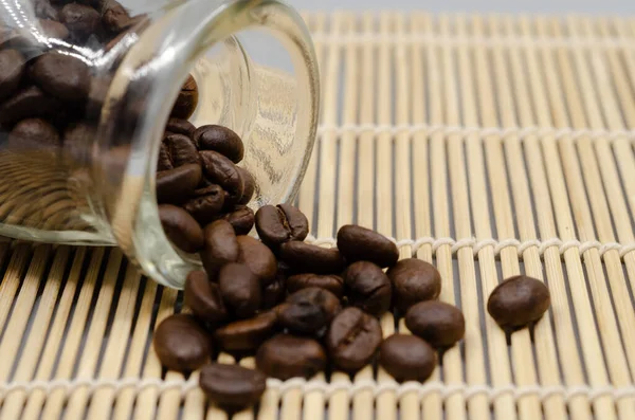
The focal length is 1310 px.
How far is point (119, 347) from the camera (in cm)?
22.0
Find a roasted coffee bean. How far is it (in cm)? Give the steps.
Pixel: (290, 357)
Endpoints: (256, 357), (325, 358)
Apparent size = √((325 − 256)² + (358 − 357)²) = 69 px
Physical size ≈ 1.1 cm
Depth = focal length × physical size / apparent size = 1310 × 1.1 / 69 = 20.9 cm
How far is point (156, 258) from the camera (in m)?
0.216
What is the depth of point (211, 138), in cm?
23.2
